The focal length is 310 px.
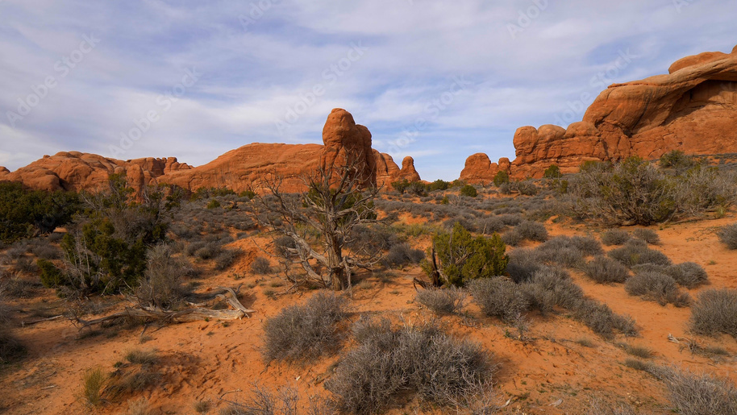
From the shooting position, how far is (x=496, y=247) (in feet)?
21.6

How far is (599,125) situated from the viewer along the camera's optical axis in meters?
46.0

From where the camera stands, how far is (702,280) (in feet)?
21.7

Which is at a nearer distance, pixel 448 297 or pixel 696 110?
pixel 448 297

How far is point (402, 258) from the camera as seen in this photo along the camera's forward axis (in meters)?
9.57

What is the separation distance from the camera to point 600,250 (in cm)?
927

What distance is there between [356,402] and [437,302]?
225 centimetres

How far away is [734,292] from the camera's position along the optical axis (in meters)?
5.30

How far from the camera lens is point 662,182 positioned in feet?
38.7

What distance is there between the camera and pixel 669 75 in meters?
42.6

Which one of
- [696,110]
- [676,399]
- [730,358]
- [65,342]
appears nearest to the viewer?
[676,399]

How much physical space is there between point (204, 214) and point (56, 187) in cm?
3165

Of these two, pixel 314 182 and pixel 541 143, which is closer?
pixel 314 182

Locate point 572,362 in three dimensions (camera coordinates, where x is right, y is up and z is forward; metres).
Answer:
(2.48, -1.89, 3.84)

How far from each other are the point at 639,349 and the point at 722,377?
0.83 metres

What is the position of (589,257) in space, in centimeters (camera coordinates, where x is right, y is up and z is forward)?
(635, -144, 905)

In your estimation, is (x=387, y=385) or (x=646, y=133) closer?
(x=387, y=385)

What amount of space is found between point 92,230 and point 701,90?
2513 inches

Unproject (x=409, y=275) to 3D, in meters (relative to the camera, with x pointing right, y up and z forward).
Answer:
(1.05, -1.77, 8.10)

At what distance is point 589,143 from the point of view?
43.7 m

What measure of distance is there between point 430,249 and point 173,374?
645 cm

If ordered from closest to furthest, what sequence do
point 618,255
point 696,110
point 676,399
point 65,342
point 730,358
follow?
point 676,399, point 730,358, point 65,342, point 618,255, point 696,110

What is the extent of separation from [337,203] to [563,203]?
39.1ft
